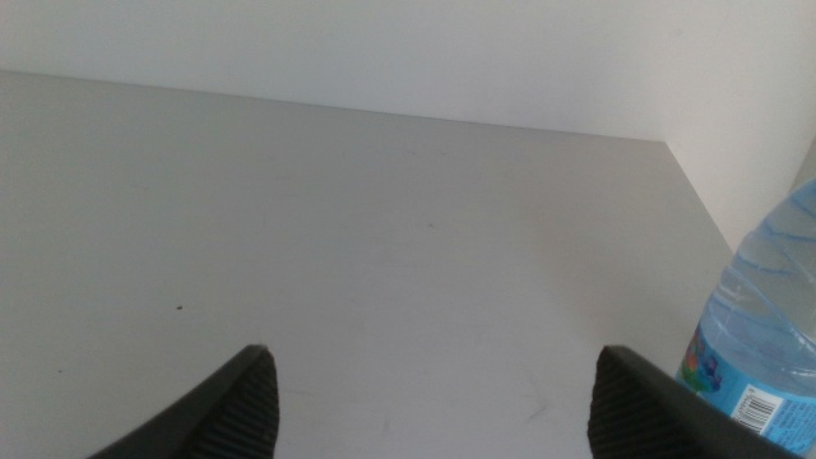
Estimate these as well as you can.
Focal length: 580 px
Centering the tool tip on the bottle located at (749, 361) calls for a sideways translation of 5 in right.
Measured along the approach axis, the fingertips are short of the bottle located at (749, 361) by 4 in.
